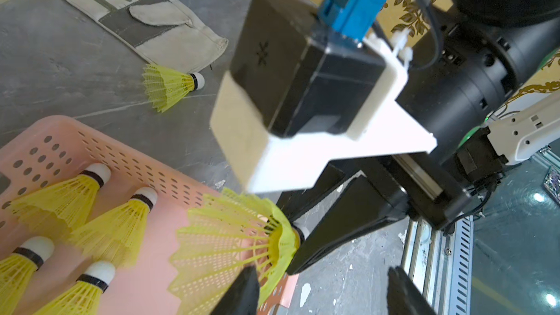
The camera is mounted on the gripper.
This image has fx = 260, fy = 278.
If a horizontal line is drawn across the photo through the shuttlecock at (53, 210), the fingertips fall below it.
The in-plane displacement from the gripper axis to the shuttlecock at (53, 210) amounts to 10 inches left and 3 inches down.
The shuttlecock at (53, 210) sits 12 inches from the gripper's fingertips.
